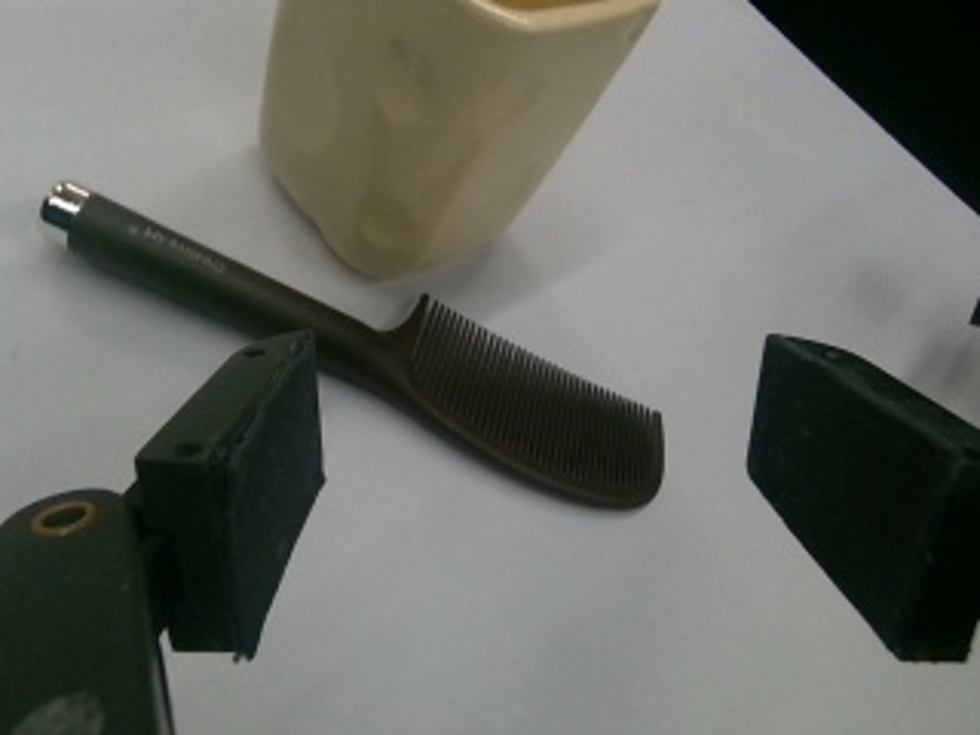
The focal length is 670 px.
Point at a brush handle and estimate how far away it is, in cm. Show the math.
Position in the image: (142, 252)
Edges: (44, 203), (377, 366)
Span in pixels = √((377 − 44)² + (366 − 203)²) = 371 px
Physical span ≈ 10.6 cm
Depth = focal length × physical span ÷ span in pixels = 670 × 10.6 ÷ 371 = 19.1 cm
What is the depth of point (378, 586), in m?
0.190
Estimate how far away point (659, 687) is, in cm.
20.7
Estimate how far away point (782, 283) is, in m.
0.341
